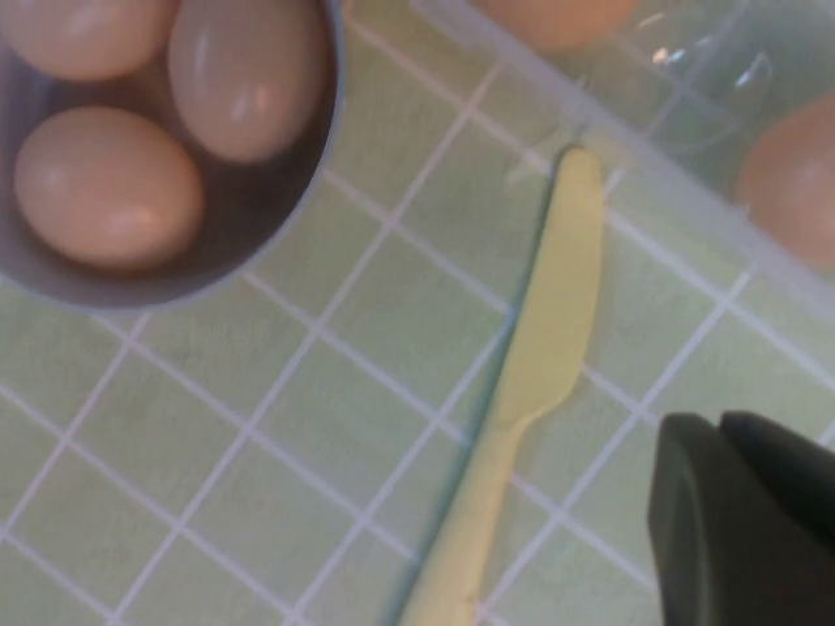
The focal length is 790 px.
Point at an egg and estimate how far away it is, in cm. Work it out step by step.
Position in the image: (108, 189)
Opposite edges: (84, 264), (134, 115)
Apparent size = sqrt((134 - 84)^2 + (264 - 115)^2) = 157 px
Real size: about 4.4 cm
Distance from the camera = focal length * real size / apparent size = 790 * 4.4 / 157 = 22.1 cm
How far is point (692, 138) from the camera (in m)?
0.233
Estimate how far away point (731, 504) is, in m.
0.087
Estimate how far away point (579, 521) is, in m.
0.249
